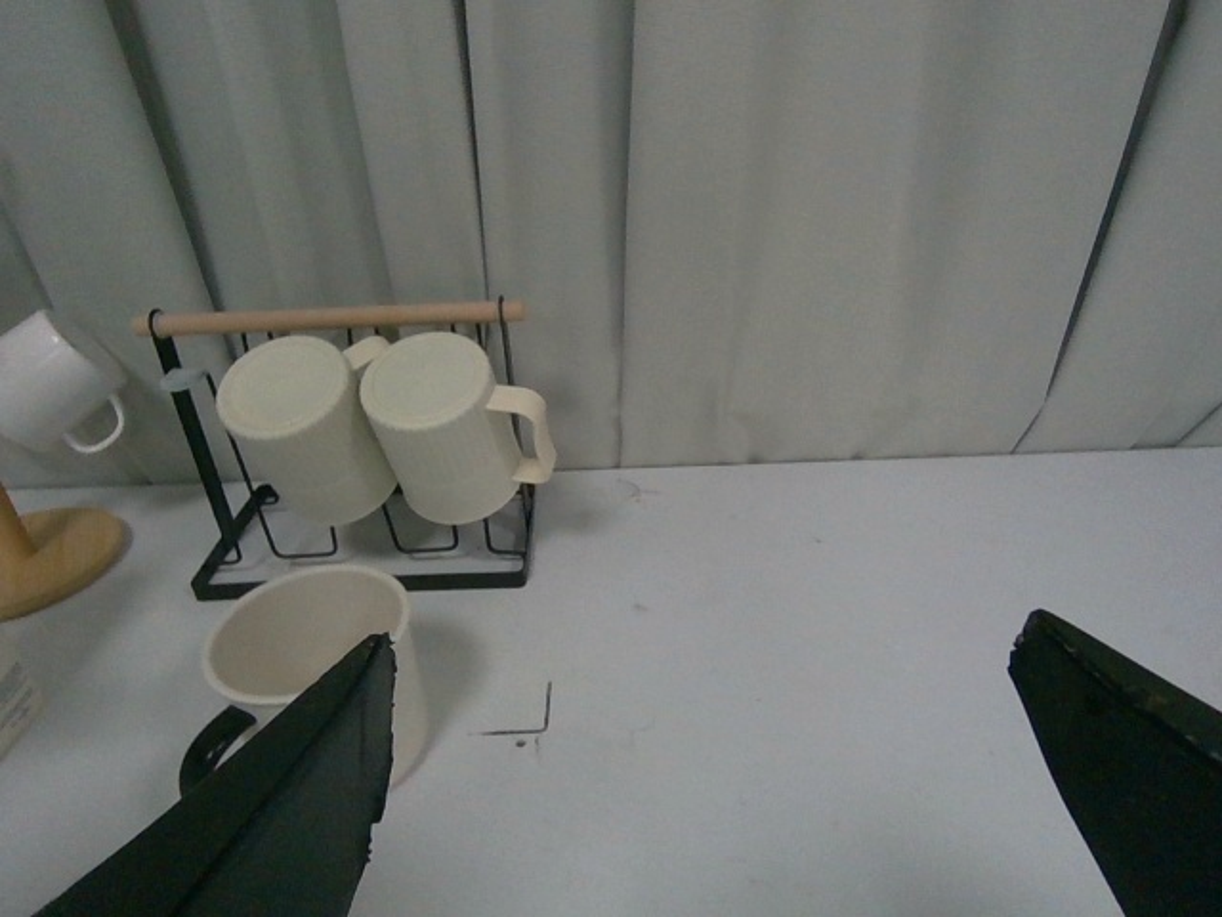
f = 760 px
the cup at pixel [434, 402] grasp width (inches) = 3.4
